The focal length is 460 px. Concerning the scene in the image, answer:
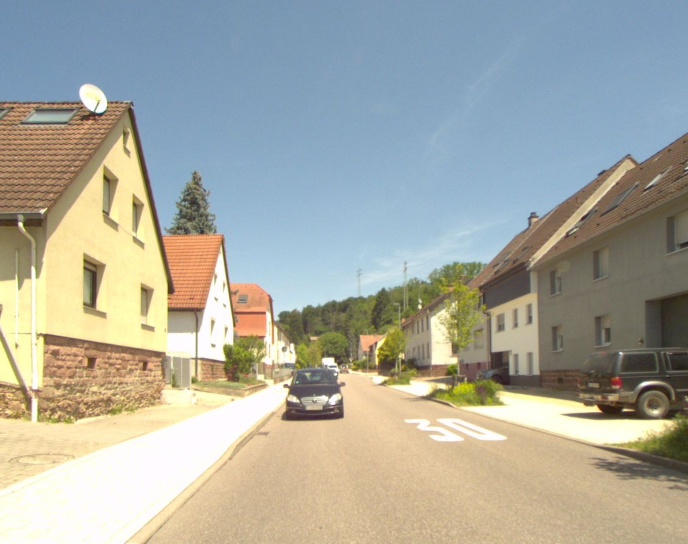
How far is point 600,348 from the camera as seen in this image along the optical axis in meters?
20.2

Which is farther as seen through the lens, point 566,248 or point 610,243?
point 566,248

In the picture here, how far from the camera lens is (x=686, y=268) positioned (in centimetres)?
1592

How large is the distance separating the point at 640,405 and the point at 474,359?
25.1 metres

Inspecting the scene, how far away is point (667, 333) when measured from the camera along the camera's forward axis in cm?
1697

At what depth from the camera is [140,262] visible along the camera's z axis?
50.9 feet

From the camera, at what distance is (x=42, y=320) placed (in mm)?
10461

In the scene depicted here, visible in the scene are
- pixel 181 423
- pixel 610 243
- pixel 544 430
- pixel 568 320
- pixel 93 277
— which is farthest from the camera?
pixel 568 320

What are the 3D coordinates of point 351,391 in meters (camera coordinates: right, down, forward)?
(0.42, 7.63, 28.57)

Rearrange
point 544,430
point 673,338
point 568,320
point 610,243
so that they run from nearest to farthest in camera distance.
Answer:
point 544,430 < point 673,338 < point 610,243 < point 568,320

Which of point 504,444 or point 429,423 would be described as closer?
point 504,444

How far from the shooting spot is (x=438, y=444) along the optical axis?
9.31 m

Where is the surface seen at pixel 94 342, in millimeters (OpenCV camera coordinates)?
(-6681, 1863, 11860)

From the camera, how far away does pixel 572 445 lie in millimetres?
8860

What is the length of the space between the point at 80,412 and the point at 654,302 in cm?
1880

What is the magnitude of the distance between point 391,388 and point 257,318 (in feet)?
79.9

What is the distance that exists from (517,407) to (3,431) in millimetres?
15708

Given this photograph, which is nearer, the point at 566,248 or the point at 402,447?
the point at 402,447

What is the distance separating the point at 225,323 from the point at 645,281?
71.2 ft

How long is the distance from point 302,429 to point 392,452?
13.8 feet

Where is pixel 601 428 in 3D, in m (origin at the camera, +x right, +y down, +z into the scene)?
(6.26, 3.83, 11.15)

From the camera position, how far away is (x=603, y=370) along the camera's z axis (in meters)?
12.1

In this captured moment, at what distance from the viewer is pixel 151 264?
16.5 meters
